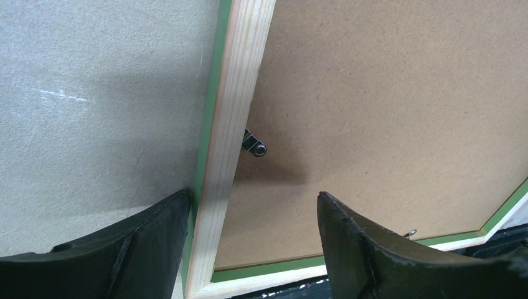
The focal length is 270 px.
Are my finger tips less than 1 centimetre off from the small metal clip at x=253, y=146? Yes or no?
no
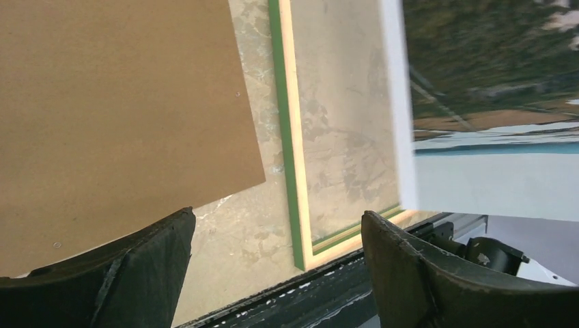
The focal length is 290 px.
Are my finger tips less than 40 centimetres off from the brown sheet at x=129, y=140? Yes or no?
yes
